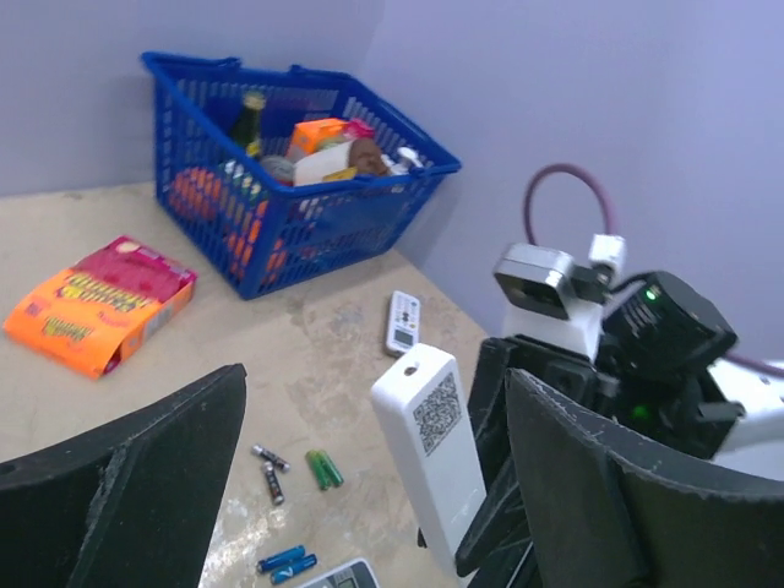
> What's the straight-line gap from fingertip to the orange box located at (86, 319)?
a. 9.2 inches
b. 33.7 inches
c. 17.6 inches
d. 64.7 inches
c.
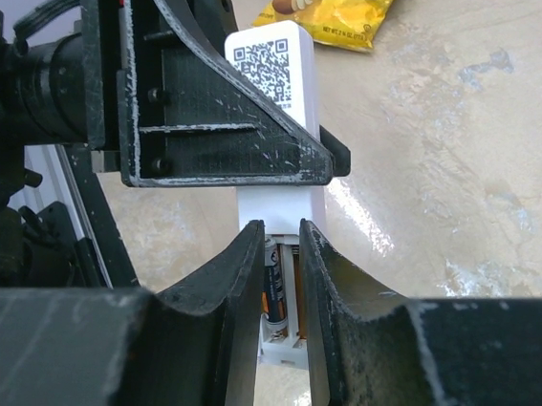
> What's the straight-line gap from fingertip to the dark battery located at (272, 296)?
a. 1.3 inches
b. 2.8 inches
a.
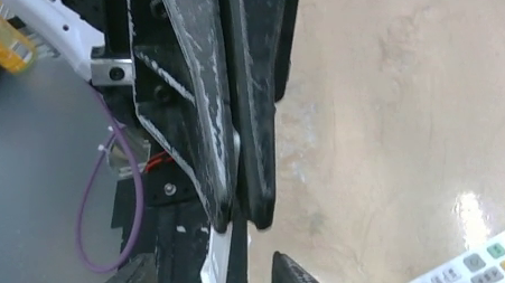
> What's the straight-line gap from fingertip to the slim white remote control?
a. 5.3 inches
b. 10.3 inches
b.
